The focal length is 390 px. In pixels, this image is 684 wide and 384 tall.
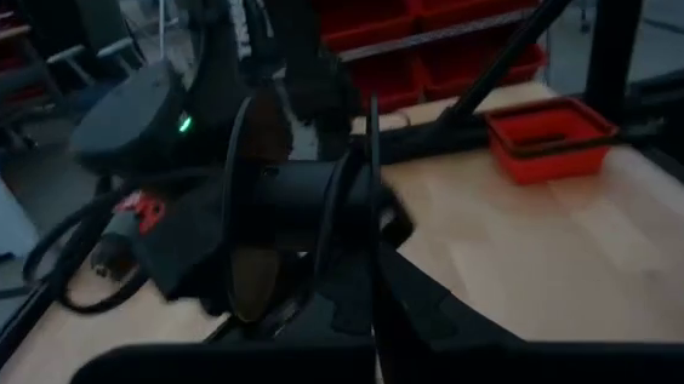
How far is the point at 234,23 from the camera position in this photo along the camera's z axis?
0.29m

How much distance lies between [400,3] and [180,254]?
1.85 metres

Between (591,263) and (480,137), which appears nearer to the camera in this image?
(591,263)

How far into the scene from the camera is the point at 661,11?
291.9cm

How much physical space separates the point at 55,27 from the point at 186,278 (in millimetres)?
4173

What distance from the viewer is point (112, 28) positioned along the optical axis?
2.49 m

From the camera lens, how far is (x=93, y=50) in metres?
2.50

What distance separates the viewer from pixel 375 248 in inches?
3.88

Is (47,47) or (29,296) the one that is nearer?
(29,296)

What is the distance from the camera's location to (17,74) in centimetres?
306.5

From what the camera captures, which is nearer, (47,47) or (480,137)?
(480,137)

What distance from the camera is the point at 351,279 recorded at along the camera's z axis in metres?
0.08

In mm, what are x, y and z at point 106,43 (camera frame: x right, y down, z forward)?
(-1521, -962, 2486)

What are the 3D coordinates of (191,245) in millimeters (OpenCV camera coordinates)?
(-68, 24, 175)

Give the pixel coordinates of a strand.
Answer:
(372, 195)

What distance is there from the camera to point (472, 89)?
517 mm

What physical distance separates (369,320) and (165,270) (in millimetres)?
136

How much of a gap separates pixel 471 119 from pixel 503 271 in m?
0.27
